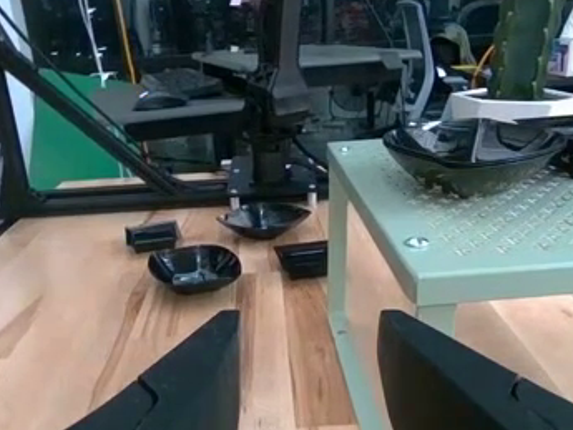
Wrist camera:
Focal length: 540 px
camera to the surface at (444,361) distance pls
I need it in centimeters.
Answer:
8.1
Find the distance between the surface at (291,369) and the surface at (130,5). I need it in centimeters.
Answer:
344.9
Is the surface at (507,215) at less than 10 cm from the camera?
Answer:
No.
